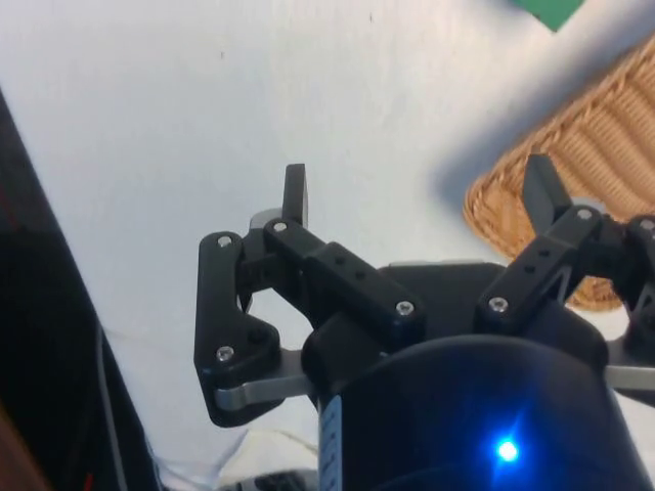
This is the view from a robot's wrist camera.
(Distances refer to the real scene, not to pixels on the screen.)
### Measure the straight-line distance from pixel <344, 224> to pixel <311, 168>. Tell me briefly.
Around 6.8 cm, point to point.

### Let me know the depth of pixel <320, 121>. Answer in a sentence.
That's 50.7 cm.

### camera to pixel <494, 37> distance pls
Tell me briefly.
Somewhere near 46.1 cm.

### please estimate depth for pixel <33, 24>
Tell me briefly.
About 45.9 cm.

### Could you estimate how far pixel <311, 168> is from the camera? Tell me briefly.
Somewhere near 53.6 cm.

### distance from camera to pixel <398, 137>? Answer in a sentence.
That's 51.6 cm.

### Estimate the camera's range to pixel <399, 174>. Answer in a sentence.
The camera is 54.0 cm from pixel <399, 174>.

